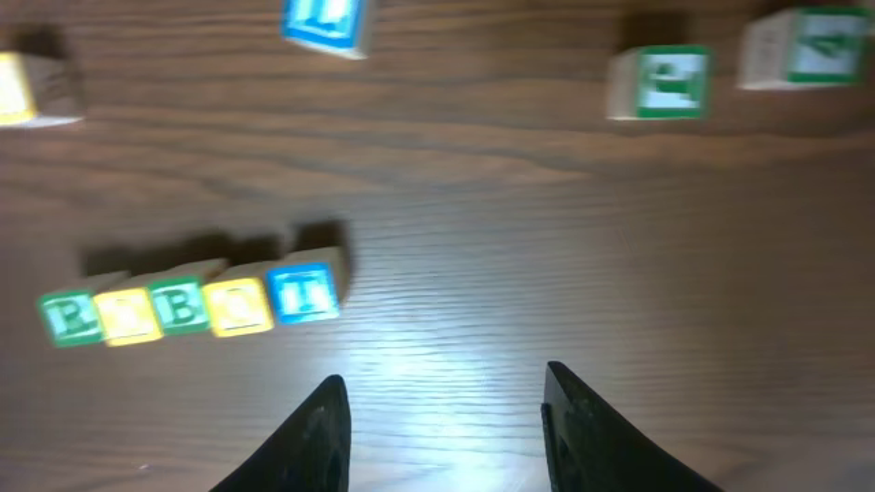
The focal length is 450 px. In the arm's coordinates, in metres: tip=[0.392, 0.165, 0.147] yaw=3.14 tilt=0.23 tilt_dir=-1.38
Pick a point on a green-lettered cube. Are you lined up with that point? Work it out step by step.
Green-lettered cube: pixel (659, 82)
Spot straight below the gripper: (447, 250)
Offset right in the picture ~ 0.092 m
Offset up in the picture ~ 0.084 m
Picture right, in the arm's axes = (cos(yaw), sin(yaw)) = (cos(3.14), sin(3.14)) = (-1.000, 0.002)
Picture up, in the arm's axes = (-sin(yaw), cos(yaw)) = (-0.002, -1.000)
Move = offset right * picture right + offset up * picture up = 0.092 * (-1.000, 0.002) + 0.084 * (-0.002, -1.000) = (-0.092, -0.084) m
Goal = tip + move = (0.392, 0.165) + (-0.092, -0.084) = (0.300, 0.081) m
Distance to move = sqrt((-0.092)**2 + (-0.084)**2) = 0.125 m
Lined up (within 0.02 m)? 0.125 >= 0.02, so no
